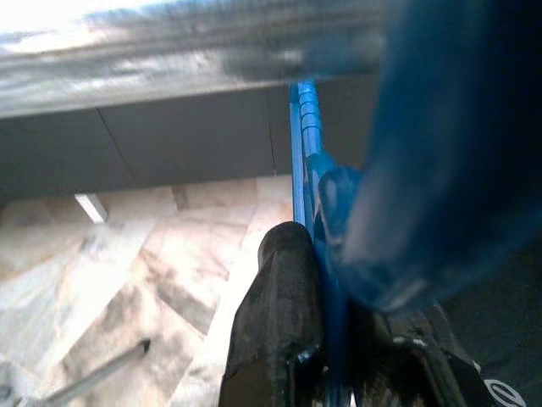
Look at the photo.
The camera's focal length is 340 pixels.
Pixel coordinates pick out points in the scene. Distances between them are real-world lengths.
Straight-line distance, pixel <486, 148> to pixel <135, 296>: 106 cm.
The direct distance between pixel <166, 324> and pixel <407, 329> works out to 96 cm.
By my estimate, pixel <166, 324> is 92 cm from the camera.
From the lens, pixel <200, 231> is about 115 cm away.
